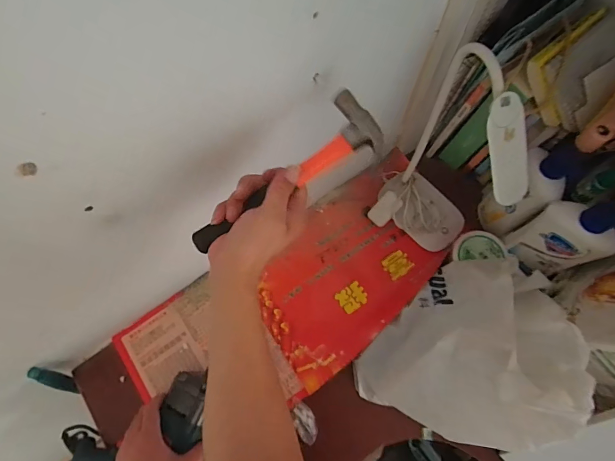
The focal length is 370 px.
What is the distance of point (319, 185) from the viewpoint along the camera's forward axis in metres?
0.710

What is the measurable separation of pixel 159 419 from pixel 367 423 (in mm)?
318

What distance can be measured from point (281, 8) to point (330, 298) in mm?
464

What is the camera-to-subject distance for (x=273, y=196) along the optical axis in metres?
0.373

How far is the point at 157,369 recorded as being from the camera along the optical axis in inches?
24.94

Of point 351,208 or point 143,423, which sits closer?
point 143,423

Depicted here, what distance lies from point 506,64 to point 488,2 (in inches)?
3.49

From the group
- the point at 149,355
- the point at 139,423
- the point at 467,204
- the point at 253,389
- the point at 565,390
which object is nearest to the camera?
the point at 253,389

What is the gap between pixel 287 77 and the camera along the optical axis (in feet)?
1.368

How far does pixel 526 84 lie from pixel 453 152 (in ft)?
0.636

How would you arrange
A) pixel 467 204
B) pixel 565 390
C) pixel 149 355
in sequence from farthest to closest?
pixel 467 204 > pixel 149 355 > pixel 565 390

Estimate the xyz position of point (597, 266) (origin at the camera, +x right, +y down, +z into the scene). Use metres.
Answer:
(0.443, 0.055, 0.561)

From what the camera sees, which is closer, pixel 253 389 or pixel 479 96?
pixel 253 389

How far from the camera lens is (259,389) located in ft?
1.184

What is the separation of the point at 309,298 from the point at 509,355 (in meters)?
0.338

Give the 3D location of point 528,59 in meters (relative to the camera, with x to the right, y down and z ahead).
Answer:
(0.313, -0.242, 0.520)

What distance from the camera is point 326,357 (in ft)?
2.029

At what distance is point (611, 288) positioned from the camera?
49.6 centimetres

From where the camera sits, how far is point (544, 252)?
1.874ft

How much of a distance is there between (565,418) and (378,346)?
0.257 meters

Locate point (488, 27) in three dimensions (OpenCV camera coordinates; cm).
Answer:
(26.3, -29.6, 53.3)

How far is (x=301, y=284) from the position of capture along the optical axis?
0.679 m

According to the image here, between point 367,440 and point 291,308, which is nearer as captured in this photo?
point 367,440
